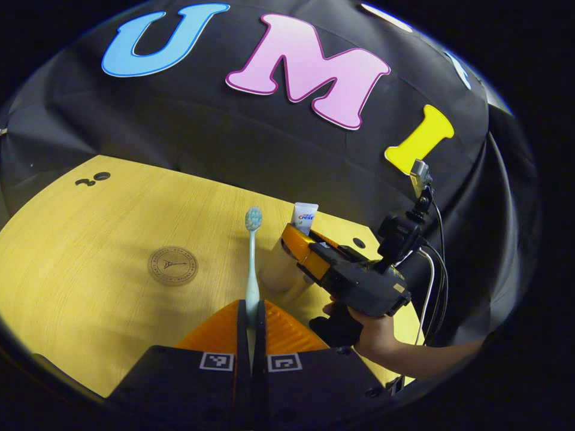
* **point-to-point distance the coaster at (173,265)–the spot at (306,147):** 45.2 cm
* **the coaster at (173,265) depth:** 27.0 cm
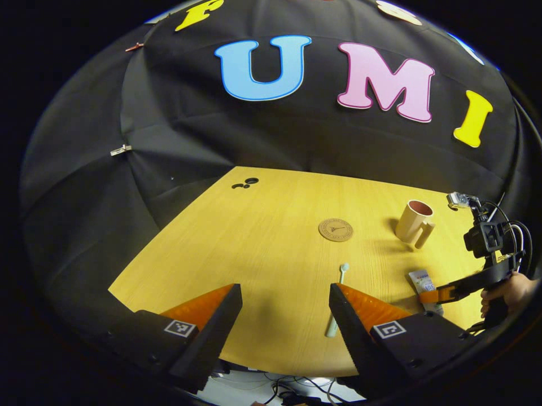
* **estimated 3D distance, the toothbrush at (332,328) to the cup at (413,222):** 31.9 cm
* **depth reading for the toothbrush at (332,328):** 20.5 cm
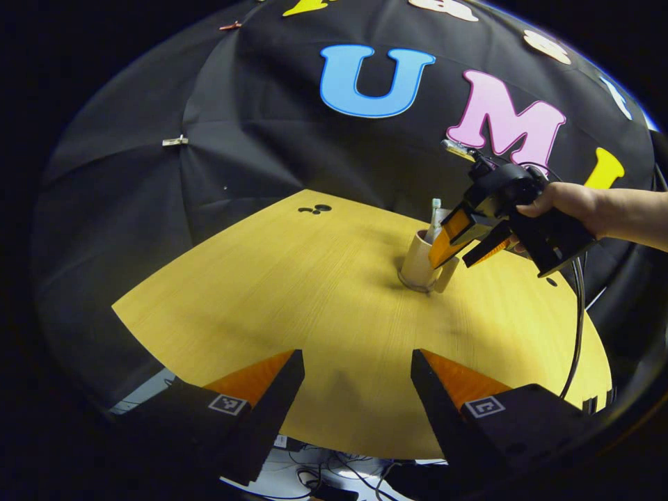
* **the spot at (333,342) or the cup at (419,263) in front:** the spot at (333,342)
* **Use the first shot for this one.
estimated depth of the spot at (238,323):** 9.3 cm
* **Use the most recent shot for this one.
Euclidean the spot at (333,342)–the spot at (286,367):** 16.6 cm
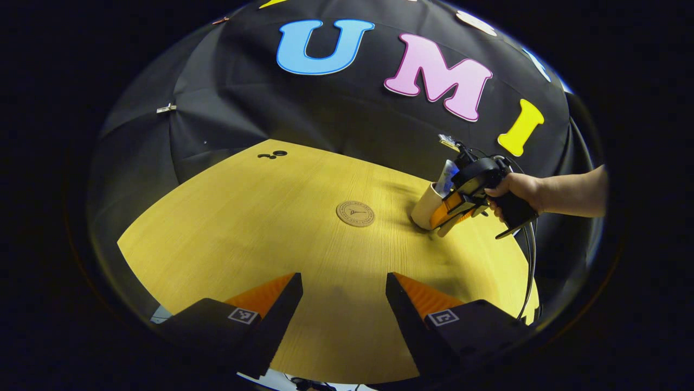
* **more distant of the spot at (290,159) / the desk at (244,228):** the spot at (290,159)
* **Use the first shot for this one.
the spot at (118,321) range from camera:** 14.1 cm
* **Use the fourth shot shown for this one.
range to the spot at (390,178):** 58.8 cm
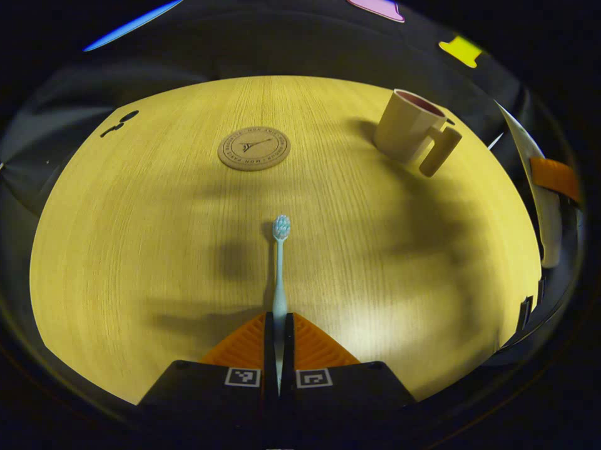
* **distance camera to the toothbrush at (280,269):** 15.5 cm
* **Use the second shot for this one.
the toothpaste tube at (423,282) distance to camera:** 23.4 cm
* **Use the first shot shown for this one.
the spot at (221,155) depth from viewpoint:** 48.0 cm
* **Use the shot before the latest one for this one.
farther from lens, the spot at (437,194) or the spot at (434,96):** the spot at (434,96)
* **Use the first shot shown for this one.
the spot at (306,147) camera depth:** 49.3 cm
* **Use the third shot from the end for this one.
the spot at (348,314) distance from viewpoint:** 32.4 cm
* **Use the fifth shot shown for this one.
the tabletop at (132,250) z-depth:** 15.2 cm
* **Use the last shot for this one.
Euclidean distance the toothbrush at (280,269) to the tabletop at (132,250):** 15.7 cm
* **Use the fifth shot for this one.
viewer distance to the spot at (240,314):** 14.4 cm
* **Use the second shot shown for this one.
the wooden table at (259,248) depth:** 38.0 cm
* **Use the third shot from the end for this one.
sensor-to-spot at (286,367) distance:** 12.3 cm
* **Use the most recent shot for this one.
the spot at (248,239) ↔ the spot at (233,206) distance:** 4.3 cm
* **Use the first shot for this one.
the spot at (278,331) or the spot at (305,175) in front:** the spot at (278,331)
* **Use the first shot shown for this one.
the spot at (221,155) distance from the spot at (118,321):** 49.1 cm
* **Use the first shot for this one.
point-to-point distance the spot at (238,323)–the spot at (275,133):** 47.4 cm
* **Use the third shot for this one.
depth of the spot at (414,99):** 44.7 cm
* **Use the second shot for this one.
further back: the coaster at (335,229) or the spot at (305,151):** the spot at (305,151)
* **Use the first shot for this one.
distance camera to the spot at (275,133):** 45.1 cm
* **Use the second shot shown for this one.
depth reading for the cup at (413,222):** 32.4 cm
